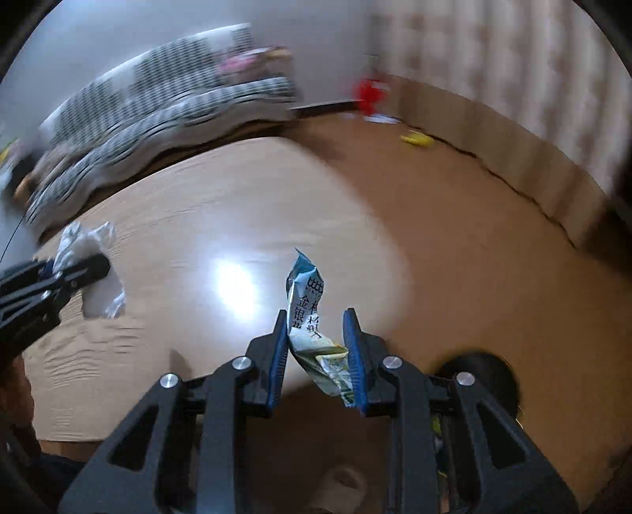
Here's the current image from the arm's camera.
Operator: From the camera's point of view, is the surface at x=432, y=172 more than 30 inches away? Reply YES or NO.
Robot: YES
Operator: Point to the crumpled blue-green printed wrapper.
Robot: x=306, y=293
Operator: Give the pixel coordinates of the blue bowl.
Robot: I don't see a blue bowl.
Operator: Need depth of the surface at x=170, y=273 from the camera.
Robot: 9.8 inches
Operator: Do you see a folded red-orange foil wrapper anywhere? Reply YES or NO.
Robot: NO
